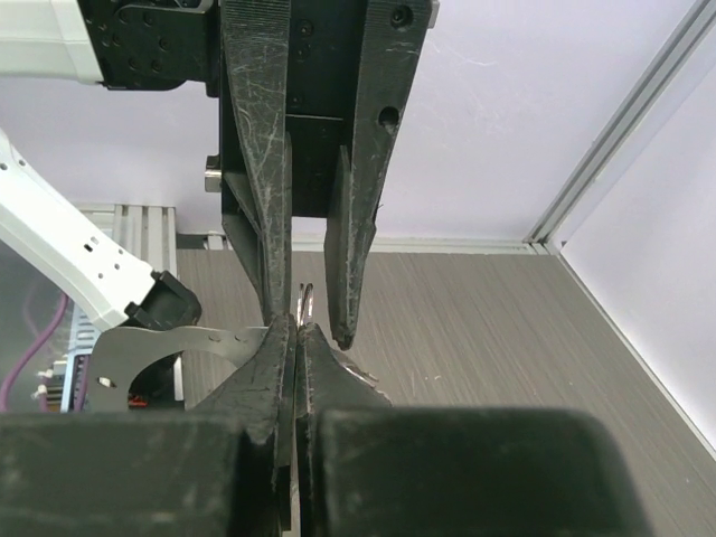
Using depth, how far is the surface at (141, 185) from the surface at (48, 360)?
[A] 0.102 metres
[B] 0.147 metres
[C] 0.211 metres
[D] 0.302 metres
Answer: D
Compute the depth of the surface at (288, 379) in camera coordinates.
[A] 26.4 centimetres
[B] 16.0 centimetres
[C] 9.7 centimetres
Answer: C
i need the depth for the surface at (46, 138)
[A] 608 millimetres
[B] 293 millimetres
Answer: A
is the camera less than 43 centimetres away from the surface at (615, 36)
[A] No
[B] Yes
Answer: A
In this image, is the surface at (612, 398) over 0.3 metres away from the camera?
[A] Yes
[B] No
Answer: A
